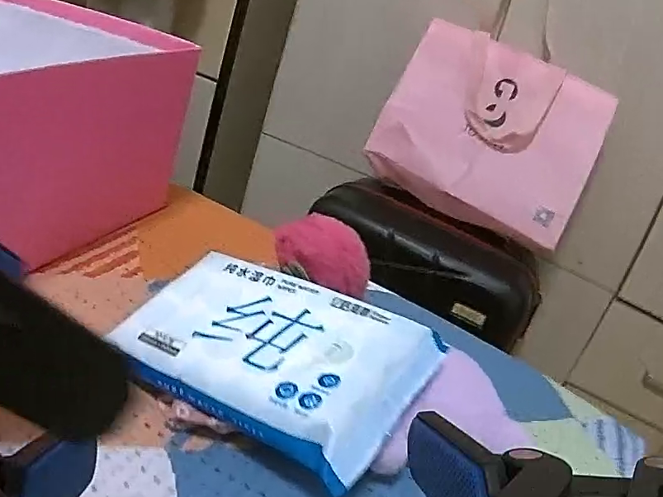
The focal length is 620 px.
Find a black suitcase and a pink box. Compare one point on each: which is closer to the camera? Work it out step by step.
Black suitcase: pixel (434, 258), depth ≈ 82.1 cm
Pink box: pixel (36, 144), depth ≈ 26.2 cm
Compare the depths: 26.2 < 82.1
Closer to the camera: pink box
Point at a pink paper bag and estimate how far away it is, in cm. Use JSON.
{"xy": [492, 135], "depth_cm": 81.3}
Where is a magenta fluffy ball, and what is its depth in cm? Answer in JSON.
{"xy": [327, 252], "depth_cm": 29.1}
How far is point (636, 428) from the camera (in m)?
0.960
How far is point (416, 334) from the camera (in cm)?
23.7
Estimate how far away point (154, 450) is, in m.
0.230
